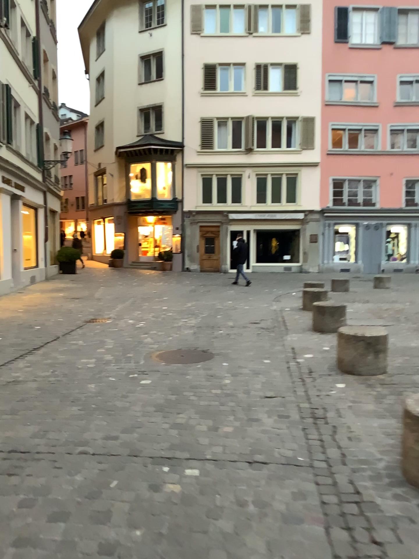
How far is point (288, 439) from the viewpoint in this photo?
3094 mm

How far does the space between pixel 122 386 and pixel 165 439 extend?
1219 millimetres

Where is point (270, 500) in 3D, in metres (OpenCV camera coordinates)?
(0.32, 1.16, 2.36)

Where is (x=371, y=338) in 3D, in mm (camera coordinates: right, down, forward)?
(1659, 664, 4707)

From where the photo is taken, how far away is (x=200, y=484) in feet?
8.16

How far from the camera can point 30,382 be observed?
4.32 m

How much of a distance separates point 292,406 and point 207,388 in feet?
2.67

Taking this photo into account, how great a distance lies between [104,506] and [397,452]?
5.85 ft

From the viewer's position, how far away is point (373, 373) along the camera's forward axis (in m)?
4.55

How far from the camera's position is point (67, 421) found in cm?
335

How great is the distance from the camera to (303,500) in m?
2.36

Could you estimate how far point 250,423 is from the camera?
3.35m

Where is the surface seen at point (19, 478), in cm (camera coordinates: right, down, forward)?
(-104, 113, 253)

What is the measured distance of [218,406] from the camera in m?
3.70

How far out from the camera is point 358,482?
8.29ft
